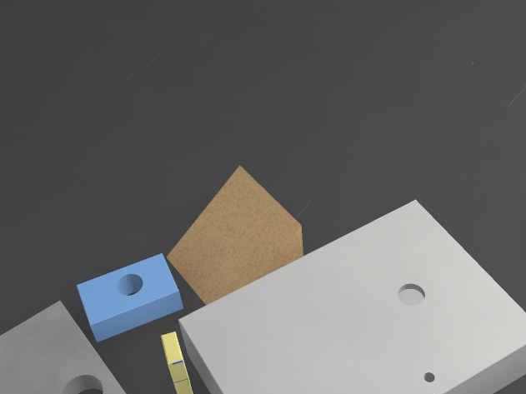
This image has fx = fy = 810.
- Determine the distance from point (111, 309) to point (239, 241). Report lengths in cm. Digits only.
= 10.1
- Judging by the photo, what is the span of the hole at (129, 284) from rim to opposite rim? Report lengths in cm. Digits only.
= 1.9
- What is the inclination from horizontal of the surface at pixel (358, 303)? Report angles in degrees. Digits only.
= 0
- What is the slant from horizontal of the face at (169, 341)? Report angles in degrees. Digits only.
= 0
